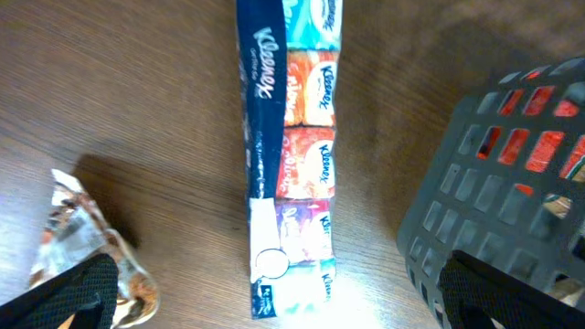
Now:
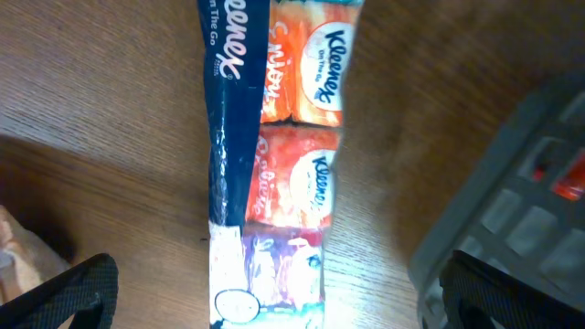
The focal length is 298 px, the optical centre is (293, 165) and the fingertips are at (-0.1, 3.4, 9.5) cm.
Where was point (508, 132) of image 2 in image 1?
[452, 127]
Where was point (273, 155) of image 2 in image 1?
[293, 147]
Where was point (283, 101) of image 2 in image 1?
[297, 111]
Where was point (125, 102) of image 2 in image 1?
[181, 126]
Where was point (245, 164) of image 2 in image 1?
[276, 152]
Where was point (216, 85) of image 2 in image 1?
[255, 103]
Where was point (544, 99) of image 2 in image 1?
[470, 101]
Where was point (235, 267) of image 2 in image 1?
[271, 230]
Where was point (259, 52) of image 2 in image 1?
[282, 81]
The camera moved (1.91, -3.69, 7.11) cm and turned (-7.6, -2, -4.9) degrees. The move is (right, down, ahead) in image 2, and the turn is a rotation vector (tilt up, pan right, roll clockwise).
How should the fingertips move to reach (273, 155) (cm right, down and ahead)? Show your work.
Match in image 1: (293, 147)
Lens distortion: small
Without the rotation = (293, 147) rotated by (7.6, 2, 4.9) degrees = (307, 107)
Parallax in y = 107 − 155 = -48 px
Pixels from centre = 107 − 165 = -58 px
Depth = (focal length × move down − pixels from centre × move ahead) ÷ parallax = (298 × (-3.69) − (-58) × 7.11) ÷ (-48) = (-1099.62 − (-412.38)) ÷ (-48) = -687.24 ÷ (-48) = 14.3 cm
Right of the camera = (x − centre x) × depth ÷ focal length = (273 − 293) × 14.3 ÷ 298 = -1.0 cm
Down from the camera = (y − centre y) × depth ÷ focal length = (155 − 165) × 14.3 ÷ 298 = -0.5 cm
Offset = (right, down, depth) − fingertips = (-1.0, -0.5, 14.3) − (-0.1, 3.4, 9.5) = (-0.9, -3.9, 4.8) cm
Between the fingers? no
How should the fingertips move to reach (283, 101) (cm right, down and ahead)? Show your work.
Match in image 1: (297, 111)
Lens distortion: small
Without the rotation = (297, 111) rotated by (7.6, 2, 4.9) degrees = (314, 70)
Parallax in x = 314 − 283 = 31 px
Pixels from centre = 314 − 293 = 21 px
Depth = (focal length × move right − pixels from centre × move ahead) ÷ parallax = (298 × 1.91 − 21 × 7.11) ÷ 31 = (569.18 − 149.31) ÷ 31 = 419.87 ÷ 31 = 13.5 cm
Right of the camera = (x − centre x) × depth ÷ focal length = (283 − 293) × 13.5 ÷ 298 = -0.5 cm
Down from the camera = (y − centre y) × depth ÷ focal length = (101 − 165) × 13.5 ÷ 298 = -2.9 cm
Offset = (right, down, depth) − fingertips = (-0.5, -2.9, 13.5) − (-0.1, 3.4, 9.5) = (-0.4, -6.3, 4.0) cm
Between the fingers? no
